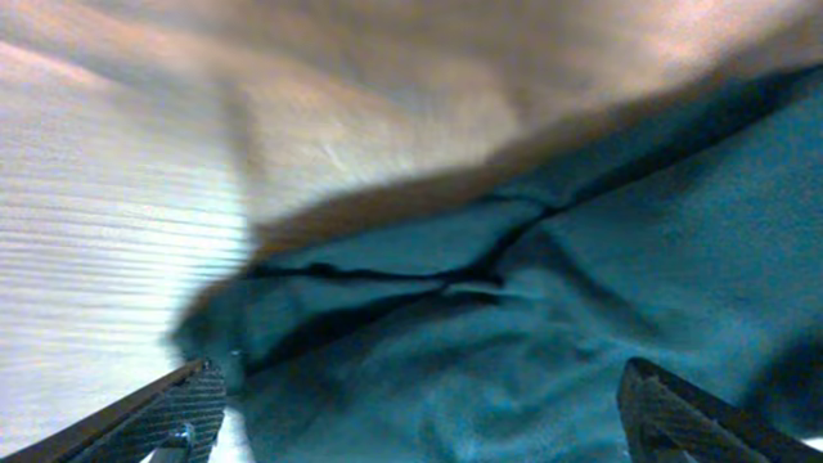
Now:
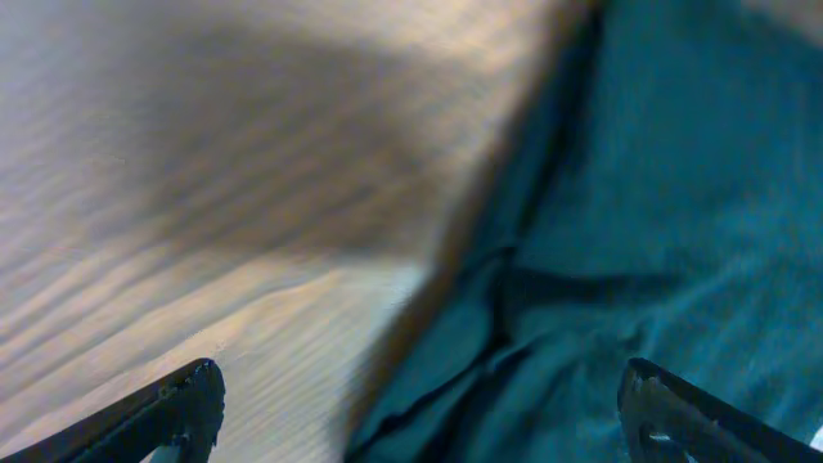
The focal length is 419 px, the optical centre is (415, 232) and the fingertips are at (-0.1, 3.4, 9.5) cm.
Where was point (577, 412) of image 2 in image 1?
[498, 376]
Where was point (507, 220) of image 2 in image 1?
[578, 180]
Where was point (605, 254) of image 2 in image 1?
[625, 272]
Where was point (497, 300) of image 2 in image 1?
[506, 240]
